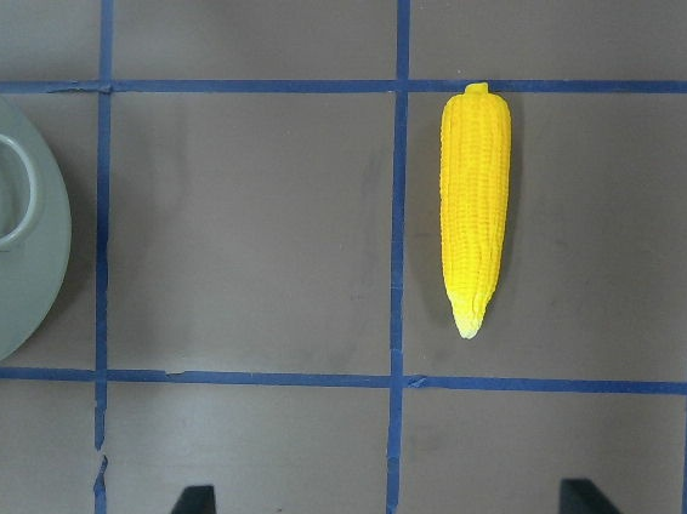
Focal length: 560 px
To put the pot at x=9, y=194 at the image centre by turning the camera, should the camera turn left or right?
left

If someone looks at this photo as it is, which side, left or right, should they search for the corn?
right

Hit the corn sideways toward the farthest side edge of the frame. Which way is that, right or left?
left

